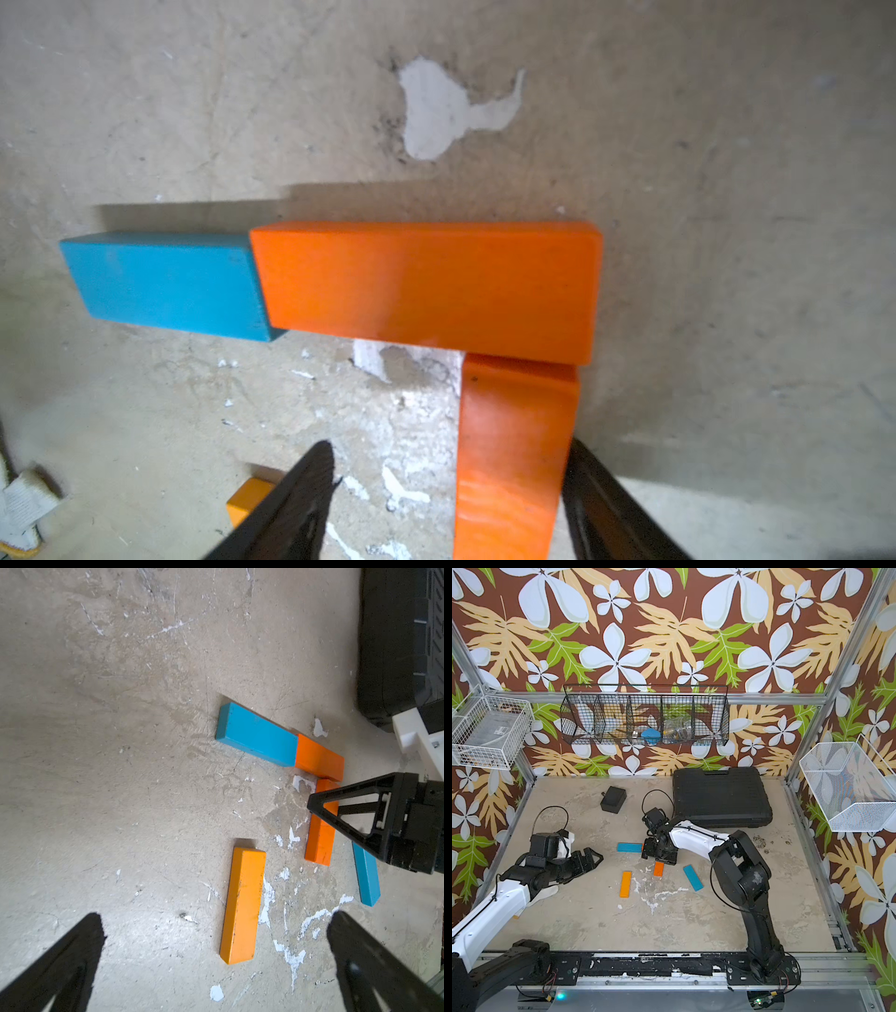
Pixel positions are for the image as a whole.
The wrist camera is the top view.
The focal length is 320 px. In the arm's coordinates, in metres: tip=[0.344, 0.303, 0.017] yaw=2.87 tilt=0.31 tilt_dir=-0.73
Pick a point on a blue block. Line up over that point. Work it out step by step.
Blue block: at (165, 281)
Where the gripper would land: (456, 428)
Error right in the image ≈ -0.094 m
Error up in the image ≈ 0.044 m
Image right, in the arm's axes = (cos(yaw), sin(yaw)) = (cos(2.87), sin(2.87)) = (-0.963, 0.268)
Image up, in the arm's axes = (-sin(yaw), cos(yaw)) = (-0.268, -0.963)
Move = error right × image right + error up × image up = -0.094 × (-0.963, 0.268) + 0.044 × (-0.268, -0.963) = (0.079, -0.068) m
Target = tip + move = (0.344, 0.303) + (0.079, -0.068) = (0.423, 0.235) m
Length of the move = √(0.079² + (-0.068)²) = 0.104 m
Lined up before moving (within 0.02 m)? 0.104 ≥ 0.02, so no
